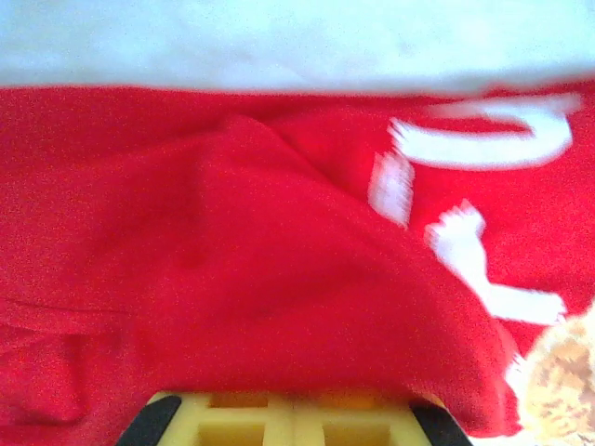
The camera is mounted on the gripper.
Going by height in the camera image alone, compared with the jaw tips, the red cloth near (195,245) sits higher.
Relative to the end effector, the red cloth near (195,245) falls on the left.
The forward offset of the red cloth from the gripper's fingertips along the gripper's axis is 3.7 cm.
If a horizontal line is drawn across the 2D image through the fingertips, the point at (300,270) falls above it.
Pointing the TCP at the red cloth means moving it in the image up.
